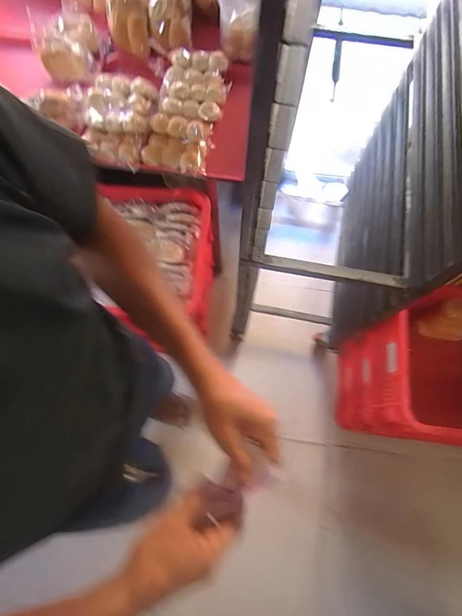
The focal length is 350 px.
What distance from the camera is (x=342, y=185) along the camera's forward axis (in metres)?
1.552

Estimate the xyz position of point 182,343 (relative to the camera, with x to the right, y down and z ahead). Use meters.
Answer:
(-0.053, 0.039, 0.385)

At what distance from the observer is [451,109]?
0.903 metres

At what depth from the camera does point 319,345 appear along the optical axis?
4.318ft

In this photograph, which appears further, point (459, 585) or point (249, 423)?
point (459, 585)

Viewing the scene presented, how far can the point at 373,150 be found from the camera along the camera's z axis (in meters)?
1.236

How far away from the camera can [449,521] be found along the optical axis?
128.0cm

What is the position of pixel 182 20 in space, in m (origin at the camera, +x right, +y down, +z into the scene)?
(-0.113, -0.664, 0.815)

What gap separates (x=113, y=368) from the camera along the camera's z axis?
0.363 m

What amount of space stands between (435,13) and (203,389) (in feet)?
3.482

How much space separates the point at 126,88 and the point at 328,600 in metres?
1.533

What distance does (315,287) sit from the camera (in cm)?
137.0

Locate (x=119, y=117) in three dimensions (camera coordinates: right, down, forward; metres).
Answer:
(-0.230, -0.391, 0.726)

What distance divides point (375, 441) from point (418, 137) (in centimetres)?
99.5

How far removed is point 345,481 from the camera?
1.219m

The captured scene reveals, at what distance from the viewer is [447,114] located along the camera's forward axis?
0.917 m

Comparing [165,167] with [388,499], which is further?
[388,499]

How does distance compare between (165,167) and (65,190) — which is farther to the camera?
(165,167)

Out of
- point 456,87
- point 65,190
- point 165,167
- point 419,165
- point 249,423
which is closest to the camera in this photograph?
point 65,190

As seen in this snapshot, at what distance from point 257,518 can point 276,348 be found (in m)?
0.599

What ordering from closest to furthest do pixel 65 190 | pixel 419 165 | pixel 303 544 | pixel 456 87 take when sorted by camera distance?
pixel 65 190 → pixel 456 87 → pixel 419 165 → pixel 303 544

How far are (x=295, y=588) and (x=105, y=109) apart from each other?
57.56 inches

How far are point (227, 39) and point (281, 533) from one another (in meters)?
1.466
